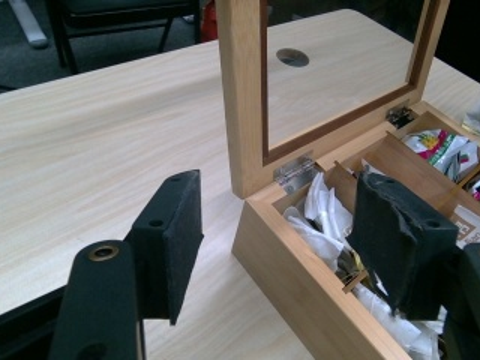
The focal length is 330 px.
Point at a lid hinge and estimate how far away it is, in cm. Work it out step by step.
Location: (294, 174)
Opposite edges: (290, 162), (302, 187)
Size in the image = √((302 − 290)² + (187 − 162)²) = 28 px
Physical size ≈ 2.0 cm
Depth = focal length × physical size / size in the image = 330 × 2.0 / 28 = 23.6 cm
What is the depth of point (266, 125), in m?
0.194
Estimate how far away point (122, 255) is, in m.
0.065
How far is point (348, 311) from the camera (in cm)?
17.5
